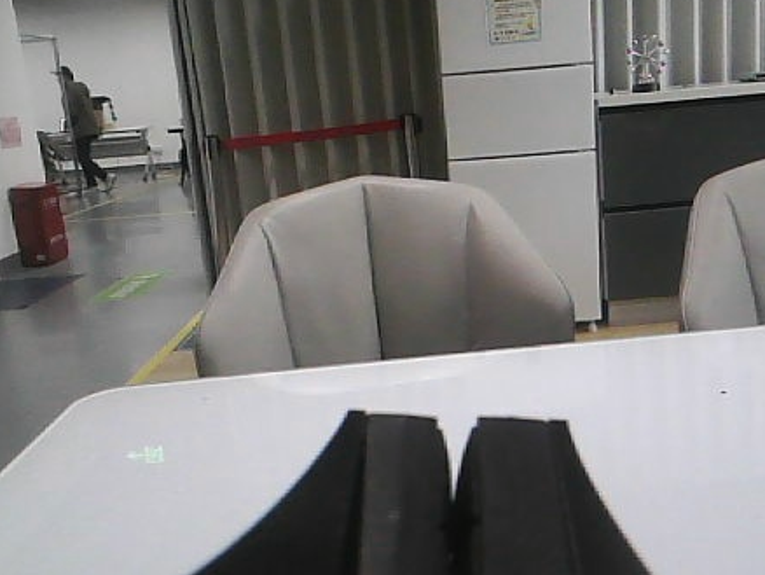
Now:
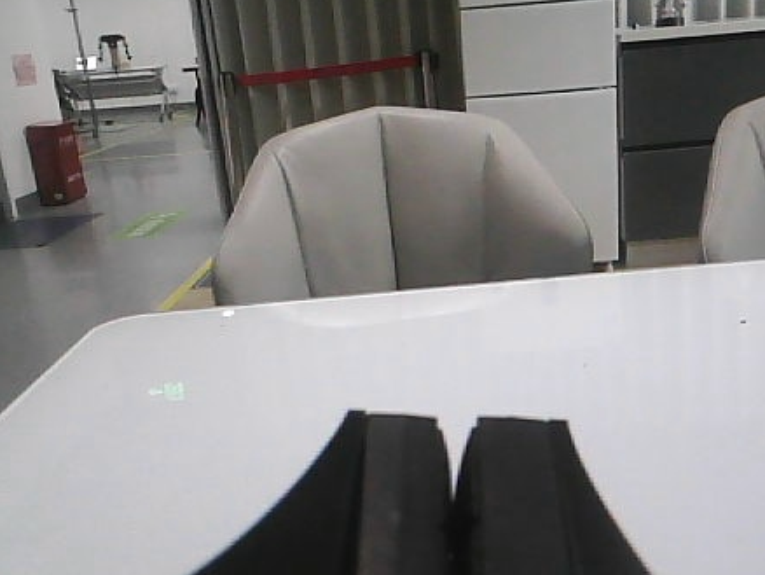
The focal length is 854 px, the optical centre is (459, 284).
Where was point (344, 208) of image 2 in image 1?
[329, 276]
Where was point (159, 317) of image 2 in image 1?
[143, 388]
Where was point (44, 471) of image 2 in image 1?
[25, 552]
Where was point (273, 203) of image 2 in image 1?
[257, 272]
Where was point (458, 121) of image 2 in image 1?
[440, 190]
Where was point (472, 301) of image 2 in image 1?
[456, 370]
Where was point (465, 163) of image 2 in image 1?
[447, 232]
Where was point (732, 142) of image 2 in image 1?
[708, 212]
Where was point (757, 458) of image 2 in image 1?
[739, 534]
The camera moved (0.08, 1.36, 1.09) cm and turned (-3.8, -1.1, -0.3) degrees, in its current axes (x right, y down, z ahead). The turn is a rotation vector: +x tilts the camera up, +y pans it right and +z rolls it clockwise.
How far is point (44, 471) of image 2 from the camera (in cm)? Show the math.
Match in image 1: (25, 552)
Lens distortion: small
Corrected for the turn = (25, 552) rotated by (3.8, 1.1, 0.3) degrees = (52, 487)
Shift in y = 487 - 471 = 16 px
Pixels from centre = 487 - 284 = 203 px
Depth = (focal length · move down - pixels from centre · move ahead) / shift = (854 · 1.36 - 203 · 1.09) / 16 = (1161.44 - 221.27) / 16 = 940.17 / 16 = 58.8 cm
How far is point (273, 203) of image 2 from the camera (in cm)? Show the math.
Match in image 1: (257, 272)
Lens distortion: small
Corrected for the turn = (257, 272) rotated by (3.8, 1.1, 0.3) degrees = (274, 214)
Shift in y = 214 - 203 = 11 px
Pixels from centre = 214 - 284 = -70 px
Depth = (focal length · move down - pixels from centre · move ahead) / shift = (854 · 1.36 - (-70) · 1.09) / 11 = (1161.44 - (-76.3)) / 11 = 1237.74 / 11 = 112.5 cm
